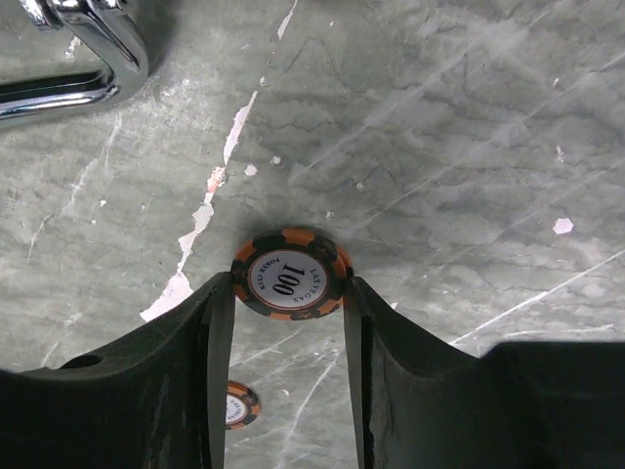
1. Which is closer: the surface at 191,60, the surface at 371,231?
surface at 191,60
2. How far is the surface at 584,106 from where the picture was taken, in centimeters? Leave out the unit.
12.6
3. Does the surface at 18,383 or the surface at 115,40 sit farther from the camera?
surface at 115,40
